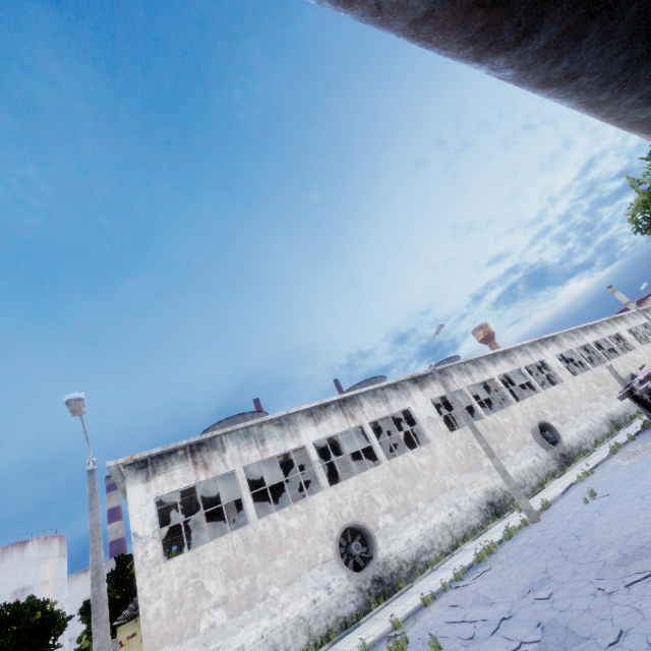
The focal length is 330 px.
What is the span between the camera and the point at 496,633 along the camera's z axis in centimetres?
806

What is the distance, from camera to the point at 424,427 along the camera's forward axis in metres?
22.1

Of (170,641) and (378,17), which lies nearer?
(378,17)

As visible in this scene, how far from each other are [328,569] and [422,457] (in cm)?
862

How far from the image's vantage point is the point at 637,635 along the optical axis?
231 inches

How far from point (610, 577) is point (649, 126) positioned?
35.0 ft

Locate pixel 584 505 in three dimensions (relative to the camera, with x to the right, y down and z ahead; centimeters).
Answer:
(1129, 783, 1420)

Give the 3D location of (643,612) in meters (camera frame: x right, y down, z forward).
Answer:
(6.16, 5.57, 6.31)

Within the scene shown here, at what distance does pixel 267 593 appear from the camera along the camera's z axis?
1399 cm

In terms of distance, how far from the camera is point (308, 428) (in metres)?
19.3

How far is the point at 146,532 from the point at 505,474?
1685cm

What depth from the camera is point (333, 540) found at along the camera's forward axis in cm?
1606

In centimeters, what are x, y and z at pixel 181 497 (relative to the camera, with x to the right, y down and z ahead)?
(-777, 931, 1758)

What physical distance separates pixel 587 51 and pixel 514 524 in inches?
832

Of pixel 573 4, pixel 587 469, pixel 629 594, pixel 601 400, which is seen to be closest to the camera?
pixel 573 4

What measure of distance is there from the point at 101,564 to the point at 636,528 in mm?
16039

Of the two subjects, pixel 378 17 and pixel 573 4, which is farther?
pixel 573 4

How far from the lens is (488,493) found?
67.3ft

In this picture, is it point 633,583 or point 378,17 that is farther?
point 633,583

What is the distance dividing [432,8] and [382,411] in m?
22.1

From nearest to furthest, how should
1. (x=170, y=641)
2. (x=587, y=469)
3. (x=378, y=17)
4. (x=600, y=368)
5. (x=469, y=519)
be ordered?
1. (x=378, y=17)
2. (x=170, y=641)
3. (x=469, y=519)
4. (x=587, y=469)
5. (x=600, y=368)

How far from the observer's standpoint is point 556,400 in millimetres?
28453

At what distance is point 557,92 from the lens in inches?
62.6
